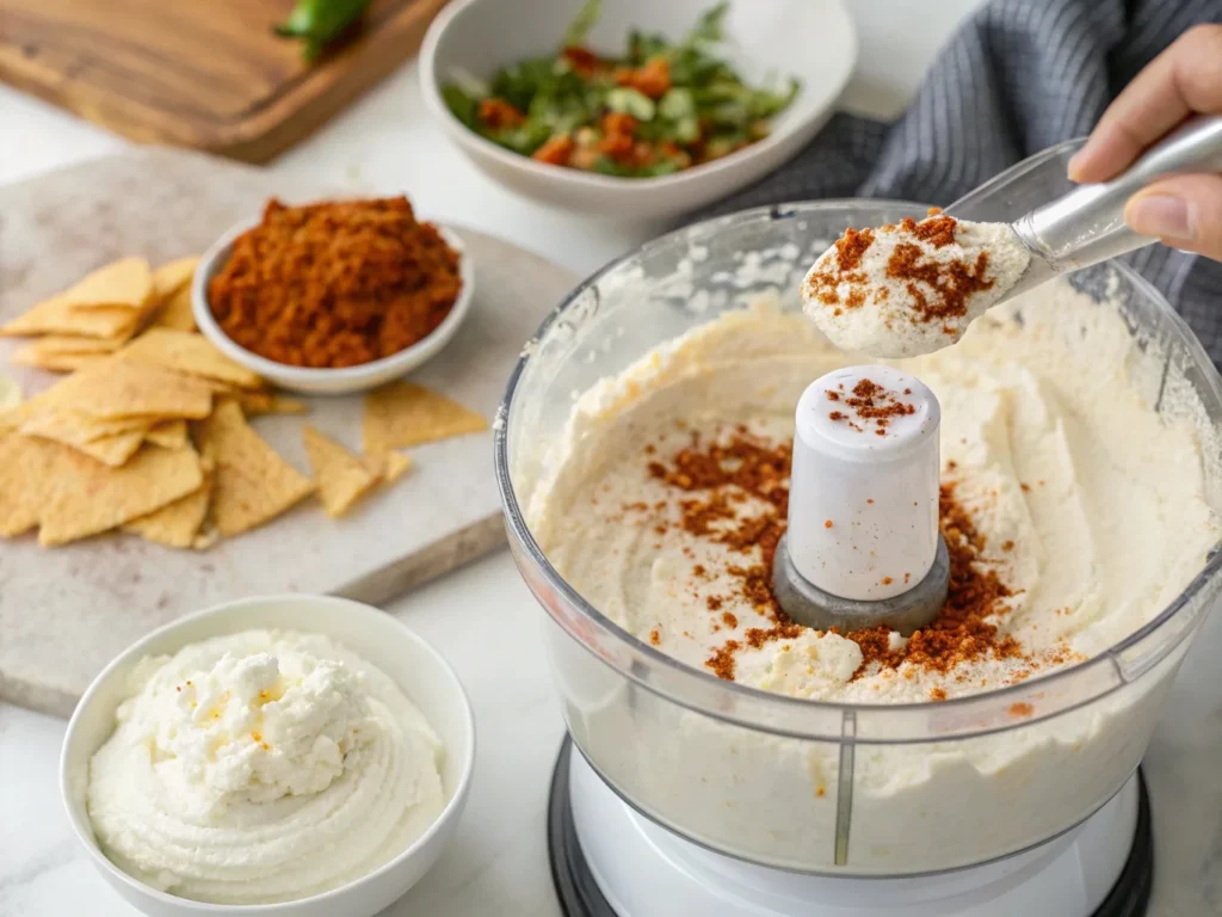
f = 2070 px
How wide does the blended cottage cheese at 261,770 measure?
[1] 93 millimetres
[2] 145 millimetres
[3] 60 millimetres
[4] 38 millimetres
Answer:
[1]
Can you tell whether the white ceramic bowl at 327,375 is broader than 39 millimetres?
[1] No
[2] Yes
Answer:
[2]
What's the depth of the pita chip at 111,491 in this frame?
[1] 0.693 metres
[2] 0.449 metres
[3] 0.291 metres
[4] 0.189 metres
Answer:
[1]
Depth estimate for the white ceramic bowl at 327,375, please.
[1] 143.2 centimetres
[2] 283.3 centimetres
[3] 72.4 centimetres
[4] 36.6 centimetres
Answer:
[3]
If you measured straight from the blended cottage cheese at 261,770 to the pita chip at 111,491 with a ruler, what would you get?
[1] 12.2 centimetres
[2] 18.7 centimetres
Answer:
[2]
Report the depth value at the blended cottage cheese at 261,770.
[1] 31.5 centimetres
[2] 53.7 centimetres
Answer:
[2]
